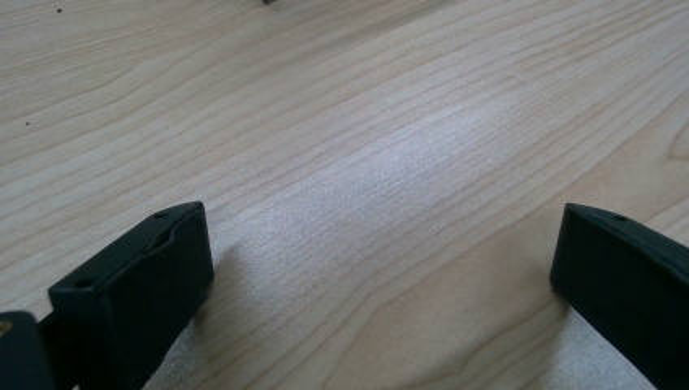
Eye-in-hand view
the surface at (374,33) vs the surface at (353,205) nearer:
surface at (353,205)
the surface at (668,122) z distance from camera (centimeters):
12.0
the surface at (507,174) / the surface at (374,33) distance (centimeters):
7.5
the surface at (229,82) depth from viewpoint (centimeters):
12.8
the surface at (420,98) distance from lens (centimeters):
12.5
